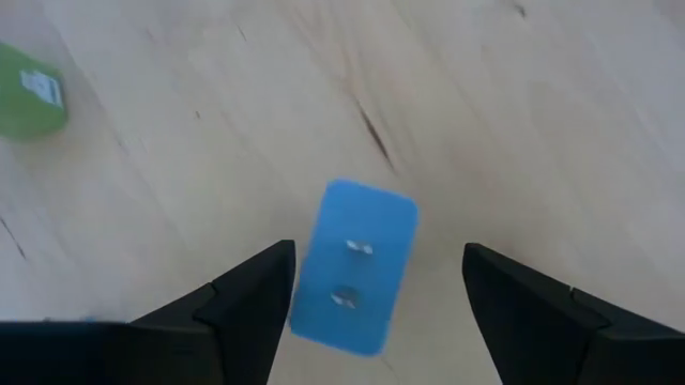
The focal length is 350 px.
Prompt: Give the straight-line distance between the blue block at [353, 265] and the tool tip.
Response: about 1.2 cm

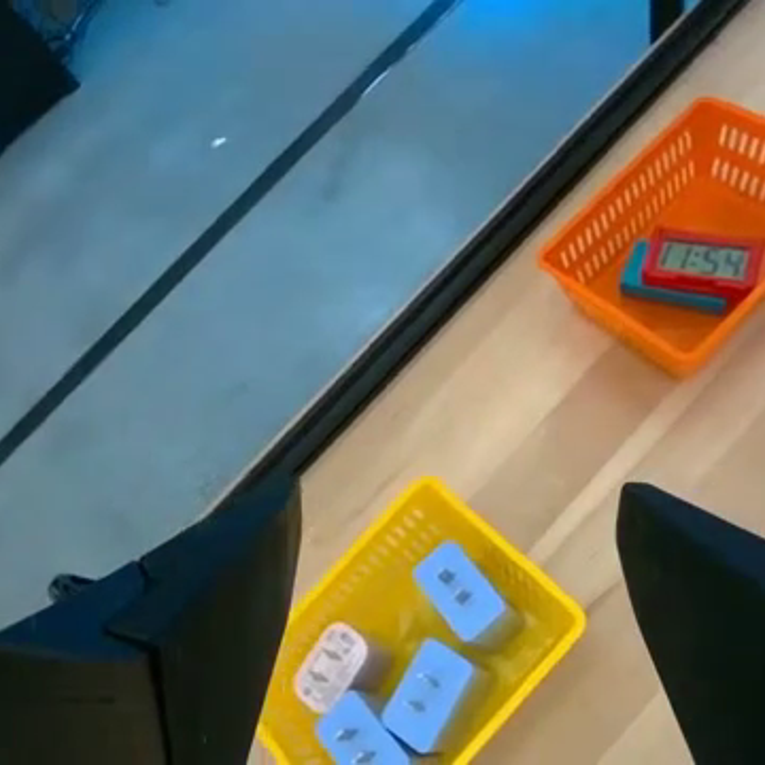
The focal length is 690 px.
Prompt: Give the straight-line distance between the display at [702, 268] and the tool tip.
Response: about 34.4 cm

